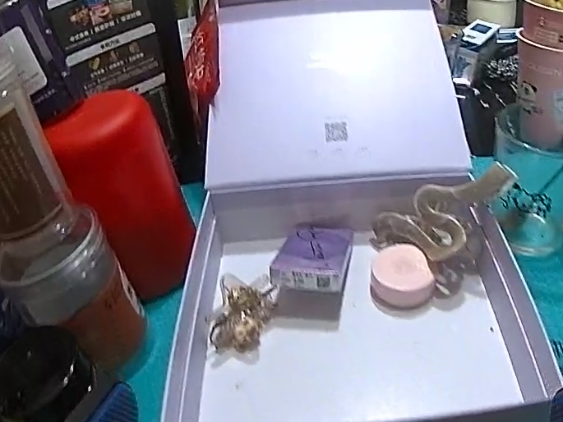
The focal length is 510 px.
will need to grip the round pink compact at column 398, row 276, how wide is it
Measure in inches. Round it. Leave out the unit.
2

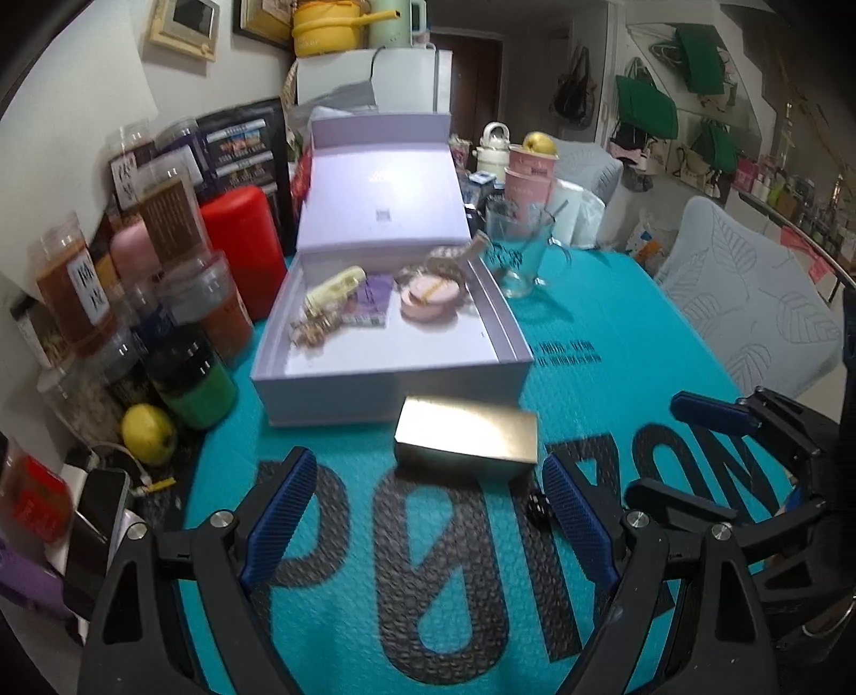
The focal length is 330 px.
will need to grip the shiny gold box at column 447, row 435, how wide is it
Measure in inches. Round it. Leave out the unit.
2

